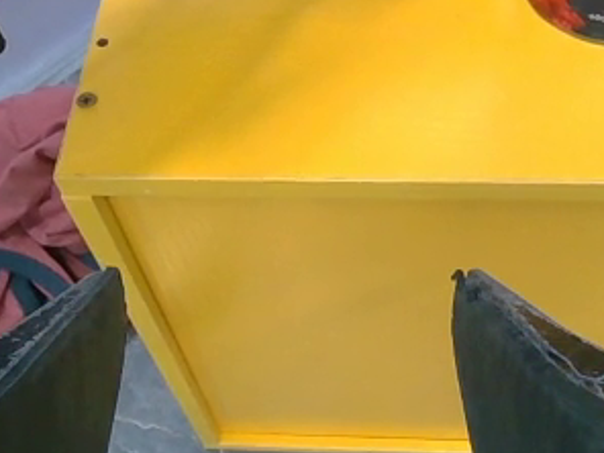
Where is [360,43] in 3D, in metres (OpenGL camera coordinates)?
(0.023, 0.073, -0.316)

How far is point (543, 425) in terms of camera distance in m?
0.097

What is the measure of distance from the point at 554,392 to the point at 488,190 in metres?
0.196

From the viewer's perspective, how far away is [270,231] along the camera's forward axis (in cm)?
32.6

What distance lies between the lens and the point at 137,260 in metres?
0.354

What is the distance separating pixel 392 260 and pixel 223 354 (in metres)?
0.147

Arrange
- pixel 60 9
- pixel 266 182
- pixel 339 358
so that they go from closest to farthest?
pixel 266 182 < pixel 339 358 < pixel 60 9

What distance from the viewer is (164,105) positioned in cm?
30.6

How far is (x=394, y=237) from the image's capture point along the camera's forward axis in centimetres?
32.5

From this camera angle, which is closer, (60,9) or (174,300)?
(174,300)

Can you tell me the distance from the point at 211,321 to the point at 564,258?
6.99 inches

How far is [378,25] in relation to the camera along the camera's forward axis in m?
0.321

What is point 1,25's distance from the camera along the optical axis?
2.589 ft

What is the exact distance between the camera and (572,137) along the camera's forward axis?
0.286 m

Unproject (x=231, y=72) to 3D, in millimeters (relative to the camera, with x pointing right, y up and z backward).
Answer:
(-28, 61, -313)

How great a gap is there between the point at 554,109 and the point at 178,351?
247mm

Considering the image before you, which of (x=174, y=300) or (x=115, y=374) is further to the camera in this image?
(x=174, y=300)

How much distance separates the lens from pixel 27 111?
67.0cm

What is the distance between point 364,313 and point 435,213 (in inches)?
4.01

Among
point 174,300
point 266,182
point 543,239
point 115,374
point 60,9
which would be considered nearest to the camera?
point 115,374

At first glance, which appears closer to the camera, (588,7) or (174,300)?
(588,7)

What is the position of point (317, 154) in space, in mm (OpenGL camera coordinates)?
(6, 26, -290)

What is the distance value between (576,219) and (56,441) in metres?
0.243
